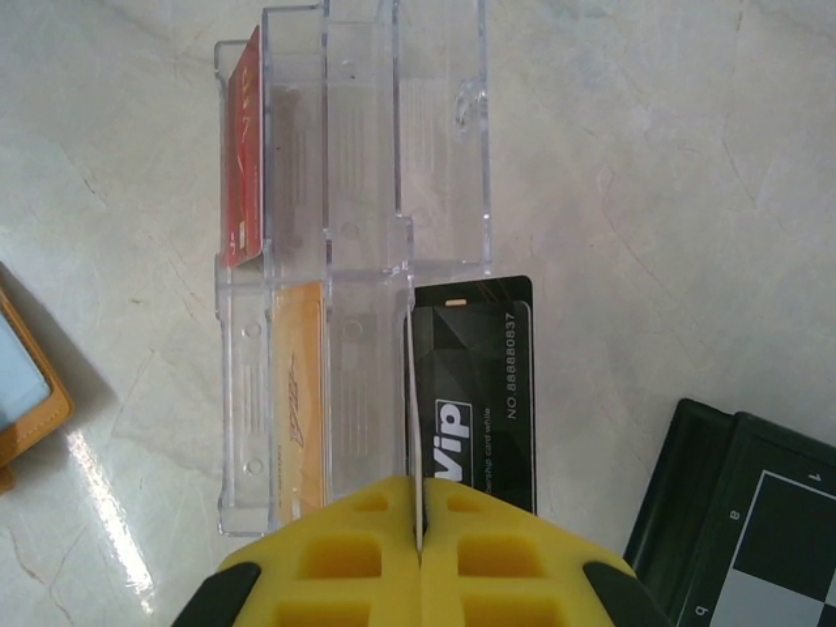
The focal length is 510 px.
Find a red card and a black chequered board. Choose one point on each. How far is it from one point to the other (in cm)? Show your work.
Red card: pixel (244, 225), depth ~ 20.3 cm
Black chequered board: pixel (733, 547), depth ~ 19.9 cm
Difference in the image plane ~ 23.0 cm
Depth difference = 20.3 - 19.9 = 0.4 cm
Total distance = sqrt(difference in the image plane**2 + depth difference**2) = sqrt(23.0**2 + 0.4**2) = 23.0 cm
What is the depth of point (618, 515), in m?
0.239
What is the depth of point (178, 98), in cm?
23.4
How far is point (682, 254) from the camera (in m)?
0.243
